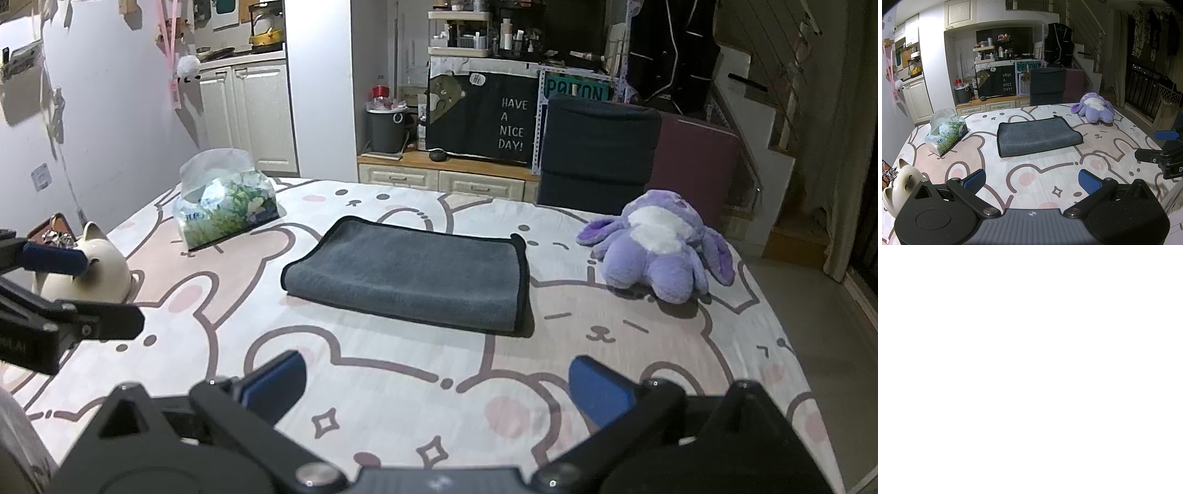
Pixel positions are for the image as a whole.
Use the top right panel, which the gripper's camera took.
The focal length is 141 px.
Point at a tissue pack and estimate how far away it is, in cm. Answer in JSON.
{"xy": [946, 132], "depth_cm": 44.6}
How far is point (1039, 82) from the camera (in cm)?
126.3
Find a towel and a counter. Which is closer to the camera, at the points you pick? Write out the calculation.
Towel: pixel (1038, 136), depth: about 52.1 cm
Counter: pixel (1032, 173), depth: about 39.7 cm
Compare the depths: 39.7 < 52.1
Closer to the camera: counter
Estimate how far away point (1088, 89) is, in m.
2.376
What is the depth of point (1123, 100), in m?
2.560
